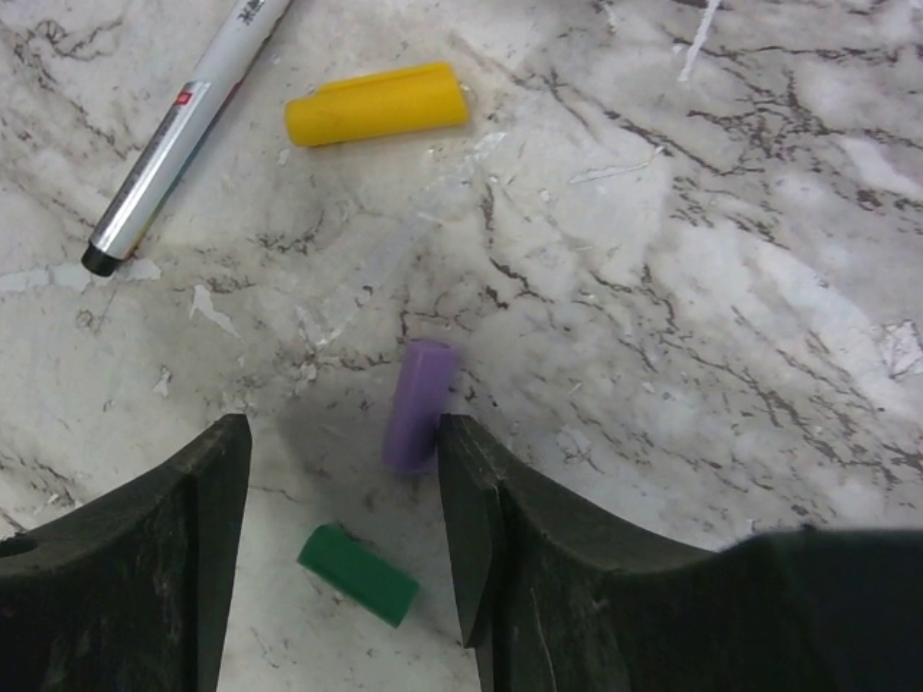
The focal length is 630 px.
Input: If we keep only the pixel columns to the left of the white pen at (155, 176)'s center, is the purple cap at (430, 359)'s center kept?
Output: No
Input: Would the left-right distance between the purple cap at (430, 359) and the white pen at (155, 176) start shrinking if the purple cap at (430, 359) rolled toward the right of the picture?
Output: No
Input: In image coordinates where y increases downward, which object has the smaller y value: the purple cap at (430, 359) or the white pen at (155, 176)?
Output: The white pen
